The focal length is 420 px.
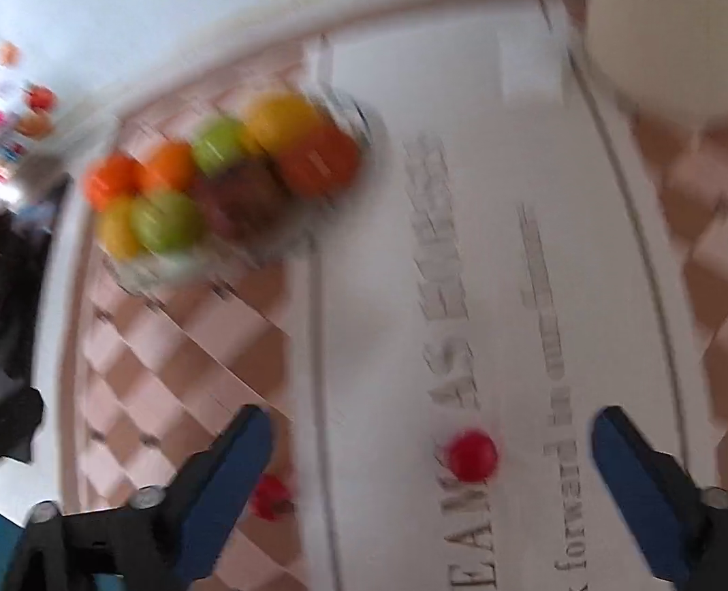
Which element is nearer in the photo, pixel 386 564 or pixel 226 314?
pixel 386 564

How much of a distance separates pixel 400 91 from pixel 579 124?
0.496ft

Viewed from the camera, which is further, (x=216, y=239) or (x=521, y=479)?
(x=216, y=239)

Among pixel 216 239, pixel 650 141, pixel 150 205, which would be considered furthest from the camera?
pixel 216 239

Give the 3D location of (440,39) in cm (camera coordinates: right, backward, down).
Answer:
(6.2, -33.5, -23.9)

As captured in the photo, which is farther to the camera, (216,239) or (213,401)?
(216,239)

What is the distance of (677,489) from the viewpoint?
59 mm

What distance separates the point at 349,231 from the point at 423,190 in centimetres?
6.1

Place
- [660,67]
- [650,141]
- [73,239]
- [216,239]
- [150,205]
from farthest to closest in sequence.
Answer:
1. [73,239]
2. [216,239]
3. [150,205]
4. [650,141]
5. [660,67]

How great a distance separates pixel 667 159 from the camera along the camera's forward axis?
23.3cm

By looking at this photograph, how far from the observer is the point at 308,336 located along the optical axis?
0.29 metres

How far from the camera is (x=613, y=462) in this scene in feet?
0.27

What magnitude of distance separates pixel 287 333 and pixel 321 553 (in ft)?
0.50

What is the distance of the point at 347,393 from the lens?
0.27 m

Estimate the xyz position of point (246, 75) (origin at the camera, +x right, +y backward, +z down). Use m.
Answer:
(-0.138, -0.409, -0.239)

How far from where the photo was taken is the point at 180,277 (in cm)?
32.9

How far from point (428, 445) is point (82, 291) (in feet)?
1.34

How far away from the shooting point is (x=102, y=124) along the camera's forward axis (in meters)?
0.50

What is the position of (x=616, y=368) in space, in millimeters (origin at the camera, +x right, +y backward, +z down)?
(146, -212, 44)

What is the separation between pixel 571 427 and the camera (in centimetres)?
21.2

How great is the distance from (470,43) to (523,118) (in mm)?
106

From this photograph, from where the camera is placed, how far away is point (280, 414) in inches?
10.93

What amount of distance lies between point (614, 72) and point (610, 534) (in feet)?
1.08
